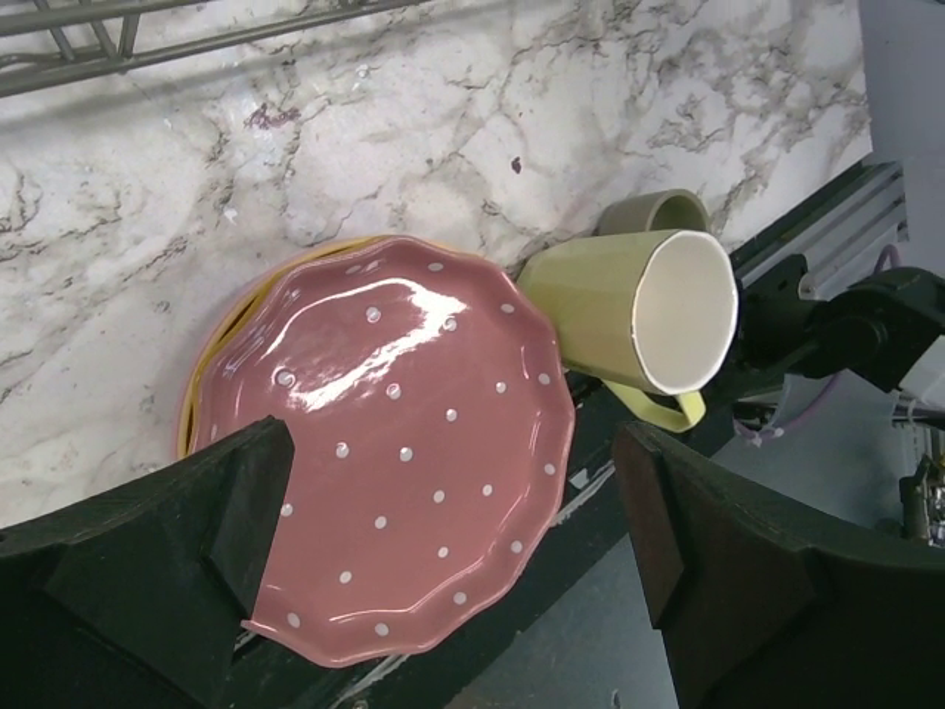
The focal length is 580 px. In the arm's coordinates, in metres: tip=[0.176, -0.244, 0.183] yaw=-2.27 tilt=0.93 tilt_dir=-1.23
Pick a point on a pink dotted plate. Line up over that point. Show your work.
Pink dotted plate: pixel (408, 368)
Spot straight below the gripper: (303, 380)
Offset right in the picture: about 0.051 m
Offset up in the picture: about 0.001 m
Picture right, in the arm's axes = (cos(yaw), sin(yaw)) = (cos(-2.27), sin(-2.27)) = (-0.644, -0.765)
Picture up, in the arm's axes = (-sin(yaw), cos(yaw)) = (0.765, -0.644)
Move = offset right * picture right + offset up * picture up = 0.051 * (-0.644, -0.765) + 0.001 * (0.765, -0.644) = (-0.032, -0.040) m
Target = tip + move = (0.176, -0.244) + (-0.032, -0.040) = (0.144, -0.284) m
Distance to move = sqrt((-0.032)^2 + (-0.040)^2) = 0.051 m
Lined up before moving (within 0.02 m)? 0.051 >= 0.02, so no
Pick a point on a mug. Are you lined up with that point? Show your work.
Mug: pixel (609, 291)
Spot straight below the gripper: (303, 380)
Offset right in the picture: about 0.135 m
Offset up in the picture: about 0.038 m
Picture right, in the arm's axes = (cos(yaw), sin(yaw)) = (cos(-2.27), sin(-2.27)) = (-0.644, -0.765)
Picture up, in the arm's axes = (-sin(yaw), cos(yaw)) = (0.765, -0.644)
Move = offset right * picture right + offset up * picture up = 0.135 * (-0.644, -0.765) + 0.038 * (0.765, -0.644) = (-0.058, -0.128) m
Target = tip + move = (0.176, -0.244) + (-0.058, -0.128) = (0.118, -0.372) m
Distance to move = sqrt((-0.058)^2 + (-0.128)^2) = 0.141 m
Lined up (within 0.02 m)? 0.141 >= 0.02, so no
